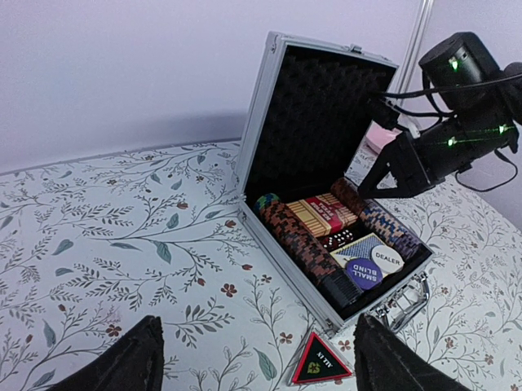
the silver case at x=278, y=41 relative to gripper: right: 1.8cm, up: 11.4cm, forward: 21.1cm
